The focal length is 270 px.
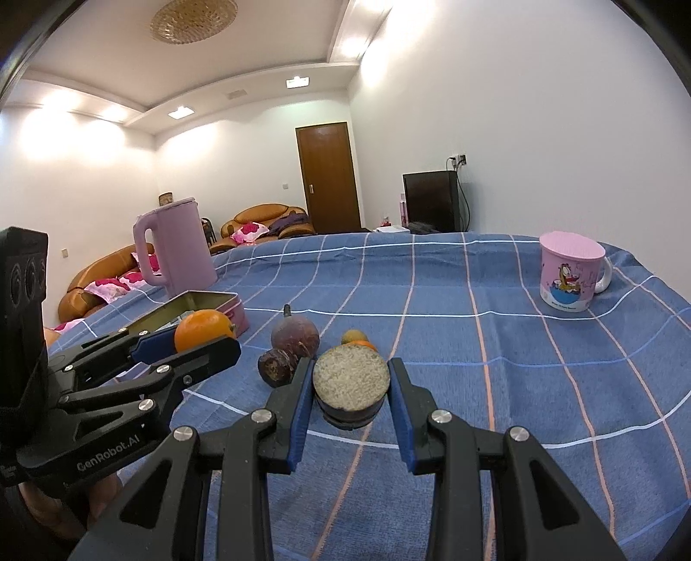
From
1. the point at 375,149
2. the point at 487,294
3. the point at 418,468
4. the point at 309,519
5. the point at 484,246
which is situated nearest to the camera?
the point at 418,468

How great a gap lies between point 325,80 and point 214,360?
182.54 inches

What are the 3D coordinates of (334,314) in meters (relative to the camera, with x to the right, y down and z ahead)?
(-0.019, 0.023, 0.352)

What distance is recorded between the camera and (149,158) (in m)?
3.133

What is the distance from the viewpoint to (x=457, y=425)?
67mm

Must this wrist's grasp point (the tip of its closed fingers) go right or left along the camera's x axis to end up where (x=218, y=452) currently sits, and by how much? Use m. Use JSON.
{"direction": "left", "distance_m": 0.038}

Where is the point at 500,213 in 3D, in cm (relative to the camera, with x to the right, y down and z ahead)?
(85.0, -46.4, 125.2)

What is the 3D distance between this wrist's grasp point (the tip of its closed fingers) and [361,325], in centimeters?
19.0

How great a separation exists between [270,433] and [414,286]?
1.165 ft

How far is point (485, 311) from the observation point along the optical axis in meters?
0.294

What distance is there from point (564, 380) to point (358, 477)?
191 mm

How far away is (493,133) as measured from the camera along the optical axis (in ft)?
3.529

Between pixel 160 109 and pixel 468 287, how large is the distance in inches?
183.11

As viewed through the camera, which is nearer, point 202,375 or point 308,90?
point 202,375

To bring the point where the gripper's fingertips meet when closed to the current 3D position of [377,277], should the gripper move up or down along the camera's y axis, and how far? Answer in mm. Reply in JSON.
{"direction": "up", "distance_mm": 69}

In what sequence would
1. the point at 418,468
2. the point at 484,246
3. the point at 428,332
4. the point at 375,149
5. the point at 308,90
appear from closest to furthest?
the point at 418,468 < the point at 428,332 < the point at 484,246 < the point at 375,149 < the point at 308,90

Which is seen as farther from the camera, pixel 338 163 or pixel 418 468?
pixel 338 163

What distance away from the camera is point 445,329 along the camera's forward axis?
0.277m

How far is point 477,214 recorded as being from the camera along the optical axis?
4.841ft

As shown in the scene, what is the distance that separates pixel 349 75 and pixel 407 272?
14.124 ft

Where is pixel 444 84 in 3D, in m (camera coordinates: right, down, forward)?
(0.659, -1.454, 1.286)

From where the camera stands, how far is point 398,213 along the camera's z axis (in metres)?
2.898

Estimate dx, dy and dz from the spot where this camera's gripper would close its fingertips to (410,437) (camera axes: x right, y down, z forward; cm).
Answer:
(1.7, 0.4, -6.1)

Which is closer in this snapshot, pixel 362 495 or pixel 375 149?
pixel 362 495

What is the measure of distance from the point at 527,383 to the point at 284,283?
16.57 inches

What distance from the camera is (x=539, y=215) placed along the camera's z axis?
96.0cm

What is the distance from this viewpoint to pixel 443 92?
134.1cm
